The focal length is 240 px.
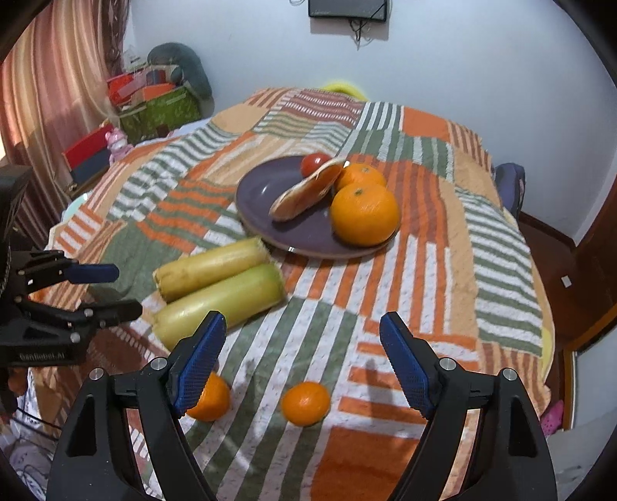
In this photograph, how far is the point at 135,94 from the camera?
941 mm

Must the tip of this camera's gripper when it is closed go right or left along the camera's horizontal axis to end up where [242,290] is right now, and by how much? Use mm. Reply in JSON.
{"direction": "left", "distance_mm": 45}

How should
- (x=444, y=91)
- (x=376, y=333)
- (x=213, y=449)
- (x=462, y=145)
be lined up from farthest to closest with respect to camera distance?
(x=444, y=91) → (x=462, y=145) → (x=376, y=333) → (x=213, y=449)

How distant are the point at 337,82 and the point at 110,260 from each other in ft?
4.433

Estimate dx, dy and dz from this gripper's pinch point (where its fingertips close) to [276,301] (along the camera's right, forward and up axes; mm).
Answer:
(-21, 55, 1)

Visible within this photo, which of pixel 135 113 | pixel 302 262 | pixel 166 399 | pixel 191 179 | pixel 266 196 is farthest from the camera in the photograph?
pixel 135 113

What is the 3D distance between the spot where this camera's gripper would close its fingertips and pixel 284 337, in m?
0.057

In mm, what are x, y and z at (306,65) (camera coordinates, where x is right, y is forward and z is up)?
(29, 1024, 1065)

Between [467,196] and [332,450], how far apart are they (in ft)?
1.310

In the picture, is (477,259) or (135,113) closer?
(477,259)

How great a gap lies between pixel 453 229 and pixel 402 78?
115.9cm

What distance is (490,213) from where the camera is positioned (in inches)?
11.09

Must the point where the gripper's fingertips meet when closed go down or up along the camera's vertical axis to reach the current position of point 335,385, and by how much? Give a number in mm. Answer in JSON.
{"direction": "down", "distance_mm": 59}

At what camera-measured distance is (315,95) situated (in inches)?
20.99

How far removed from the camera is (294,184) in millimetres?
302

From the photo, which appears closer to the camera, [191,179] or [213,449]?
[213,449]

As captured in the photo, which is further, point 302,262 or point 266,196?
point 266,196

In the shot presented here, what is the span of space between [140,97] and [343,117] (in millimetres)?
1324

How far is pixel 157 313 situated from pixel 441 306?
0.244 metres

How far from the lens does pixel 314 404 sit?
5.11 inches

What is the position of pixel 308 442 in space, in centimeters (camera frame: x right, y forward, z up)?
(0.5, 12.5, -12.7)

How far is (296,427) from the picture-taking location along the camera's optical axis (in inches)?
5.28

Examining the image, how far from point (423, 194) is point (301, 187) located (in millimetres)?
194

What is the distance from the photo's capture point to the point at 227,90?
1.259 meters

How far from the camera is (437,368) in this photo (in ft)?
0.224

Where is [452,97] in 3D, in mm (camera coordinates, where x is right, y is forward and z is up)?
(803, 870, 840)

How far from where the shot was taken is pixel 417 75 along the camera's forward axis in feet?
2.845
